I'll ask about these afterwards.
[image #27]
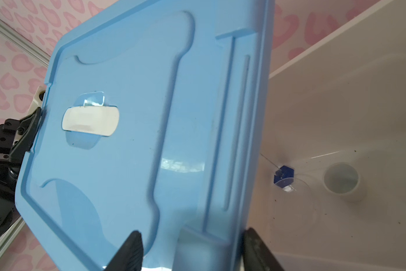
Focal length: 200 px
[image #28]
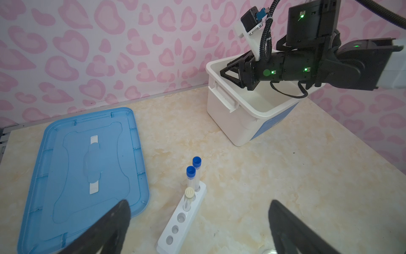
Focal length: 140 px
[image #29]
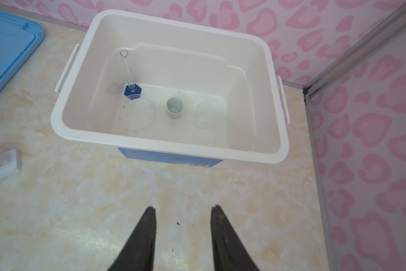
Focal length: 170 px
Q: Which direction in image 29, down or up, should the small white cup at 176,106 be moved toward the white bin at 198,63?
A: up
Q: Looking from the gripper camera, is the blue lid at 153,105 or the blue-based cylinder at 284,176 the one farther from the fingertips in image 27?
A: blue-based cylinder
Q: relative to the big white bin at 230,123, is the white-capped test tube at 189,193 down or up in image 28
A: down
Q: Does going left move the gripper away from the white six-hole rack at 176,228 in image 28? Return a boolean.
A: false
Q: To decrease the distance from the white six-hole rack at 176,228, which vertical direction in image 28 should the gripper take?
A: down
